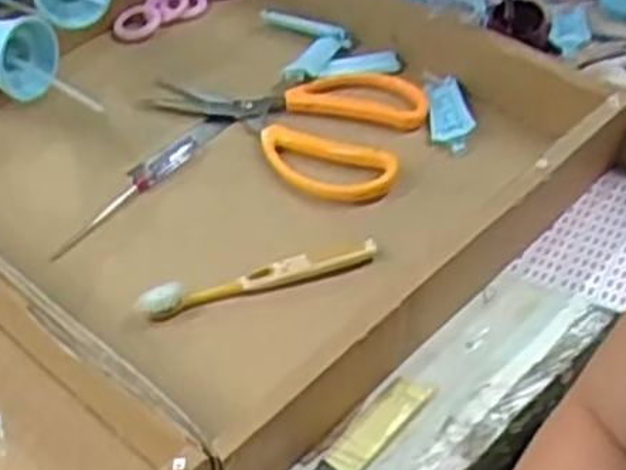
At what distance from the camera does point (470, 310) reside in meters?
0.541

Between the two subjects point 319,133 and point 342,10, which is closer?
point 319,133

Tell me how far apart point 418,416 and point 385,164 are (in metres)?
0.174

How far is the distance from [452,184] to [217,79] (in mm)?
206

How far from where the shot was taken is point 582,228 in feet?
1.923

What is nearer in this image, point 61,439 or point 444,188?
point 61,439

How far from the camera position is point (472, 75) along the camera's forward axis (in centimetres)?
67.5

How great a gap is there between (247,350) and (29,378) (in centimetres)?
11.7

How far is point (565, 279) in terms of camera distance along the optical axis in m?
0.558

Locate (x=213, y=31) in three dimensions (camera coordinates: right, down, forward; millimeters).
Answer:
(-78, -159, 754)

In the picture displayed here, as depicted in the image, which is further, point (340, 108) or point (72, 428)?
point (340, 108)

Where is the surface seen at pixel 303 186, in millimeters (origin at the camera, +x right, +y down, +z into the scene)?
(-6, -31, 608)

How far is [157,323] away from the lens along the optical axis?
1.716ft

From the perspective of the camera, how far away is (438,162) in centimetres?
61.9

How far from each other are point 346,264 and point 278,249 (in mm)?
40

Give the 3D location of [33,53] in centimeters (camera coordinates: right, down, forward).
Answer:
(-17.1, -11.1, 58.1)

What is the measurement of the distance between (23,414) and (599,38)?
477 millimetres

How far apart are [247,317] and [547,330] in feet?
0.536

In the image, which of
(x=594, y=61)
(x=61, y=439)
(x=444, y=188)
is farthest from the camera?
(x=594, y=61)

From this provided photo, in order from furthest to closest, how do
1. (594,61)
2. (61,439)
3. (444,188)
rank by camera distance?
(594,61)
(444,188)
(61,439)

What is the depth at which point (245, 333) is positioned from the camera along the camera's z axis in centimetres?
51.5

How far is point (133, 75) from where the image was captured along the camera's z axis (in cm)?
67.8

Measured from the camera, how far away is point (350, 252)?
550mm
